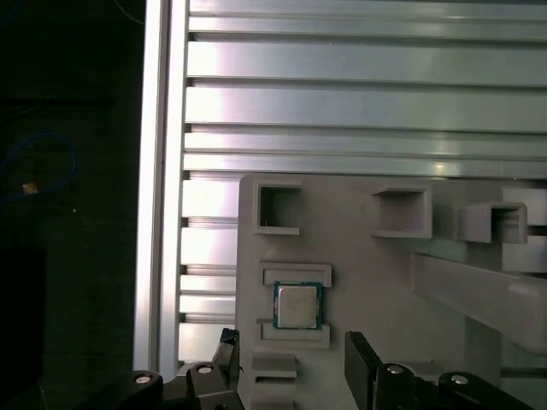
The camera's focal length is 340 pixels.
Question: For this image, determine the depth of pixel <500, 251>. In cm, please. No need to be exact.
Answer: ~28 centimeters

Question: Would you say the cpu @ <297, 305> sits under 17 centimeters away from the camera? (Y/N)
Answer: N

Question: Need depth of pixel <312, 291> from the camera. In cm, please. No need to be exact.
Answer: ~26 centimeters

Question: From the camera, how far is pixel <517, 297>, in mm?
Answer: ~145 millimeters

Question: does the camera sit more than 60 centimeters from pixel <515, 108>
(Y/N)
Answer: N

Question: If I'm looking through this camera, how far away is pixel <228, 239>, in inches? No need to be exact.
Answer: ~11 inches

